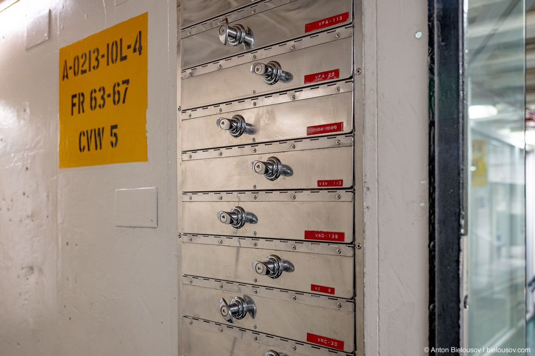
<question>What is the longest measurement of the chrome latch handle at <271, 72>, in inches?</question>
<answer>2.4 inches.</answer>
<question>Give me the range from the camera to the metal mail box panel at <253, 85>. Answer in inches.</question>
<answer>37.3 inches.</answer>
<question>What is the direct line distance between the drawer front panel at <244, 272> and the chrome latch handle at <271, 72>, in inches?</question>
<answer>11.3 inches.</answer>
